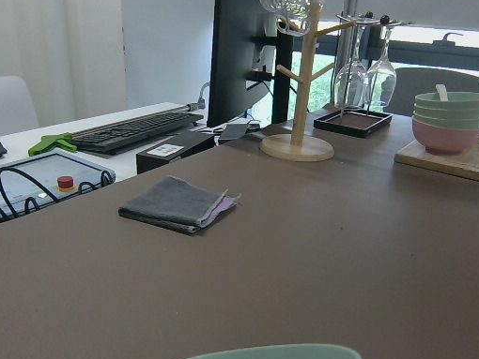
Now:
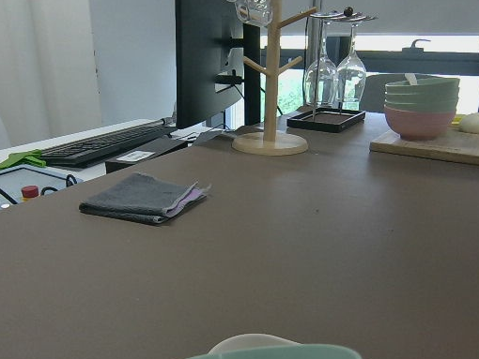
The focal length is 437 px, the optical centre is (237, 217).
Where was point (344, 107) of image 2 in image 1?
[371, 109]
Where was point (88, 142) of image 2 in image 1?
[117, 128]
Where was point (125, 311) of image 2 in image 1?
[166, 325]
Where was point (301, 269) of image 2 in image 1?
[325, 292]
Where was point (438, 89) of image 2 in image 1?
[468, 106]
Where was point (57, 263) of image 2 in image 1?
[102, 271]
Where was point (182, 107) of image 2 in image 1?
[214, 104]
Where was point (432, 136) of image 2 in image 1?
[457, 151]
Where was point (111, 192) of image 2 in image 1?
[147, 197]
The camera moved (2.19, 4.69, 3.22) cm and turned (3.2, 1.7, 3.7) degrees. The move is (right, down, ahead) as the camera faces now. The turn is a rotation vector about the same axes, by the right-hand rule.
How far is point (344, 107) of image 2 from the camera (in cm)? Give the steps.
Match in image 1: (371, 109)
Lens distortion: small
Corrected for the turn = (371, 109) rotated by (-3.2, -1.7, -3.7) degrees = (349, 128)
Parallax in y = 128 - 107 = 21 px
Pixels from centre = 128 - 217 = -89 px
Depth = (focal length * move down - pixels from centre * move ahead) / parallax = (437 * 4.69 - (-89) * 3.22) / 21 = (2049.53 - (-286.58)) / 21 = 2336.11 / 21 = 111.2 cm
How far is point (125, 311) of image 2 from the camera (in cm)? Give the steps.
Match in image 1: (166, 325)
Lens distortion: small
Corrected for the turn = (166, 325) rotated by (-3.2, -1.7, -3.7) degrees = (159, 357)
Parallax in y = 357 - 311 = 46 px
Pixels from centre = 357 - 217 = 140 px
Depth = (focal length * move down - pixels from centre * move ahead) / parallax = (437 * 4.69 - 140 * 3.22) / 46 = (2049.53 - 450.8) / 46 = 1598.73 / 46 = 34.8 cm
